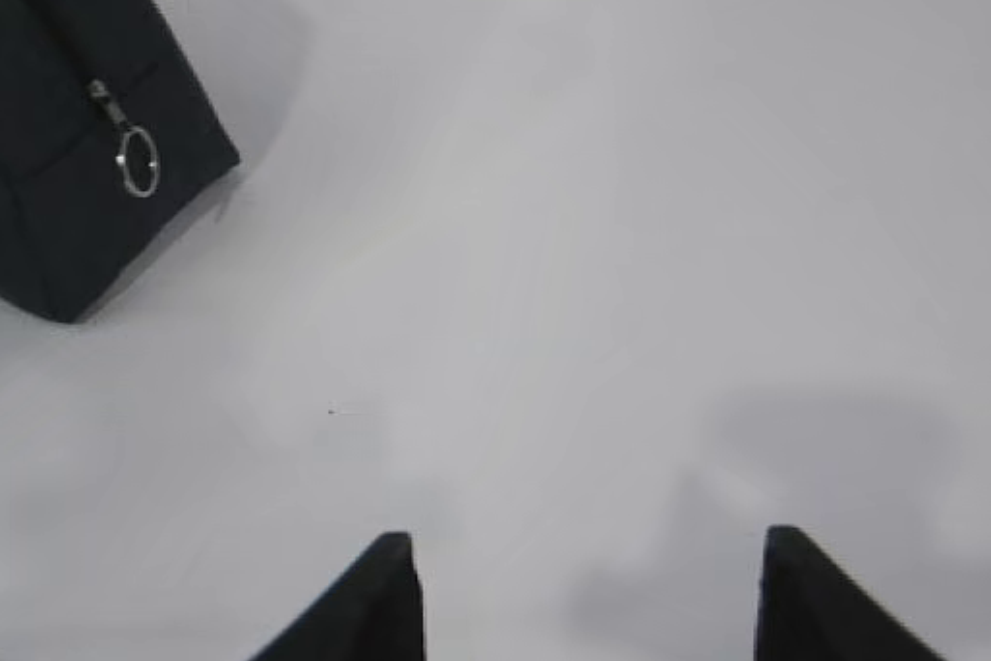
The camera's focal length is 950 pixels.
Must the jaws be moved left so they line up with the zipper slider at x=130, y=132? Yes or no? Yes.
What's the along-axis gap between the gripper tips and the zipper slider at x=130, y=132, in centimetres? 31.9 centimetres more.
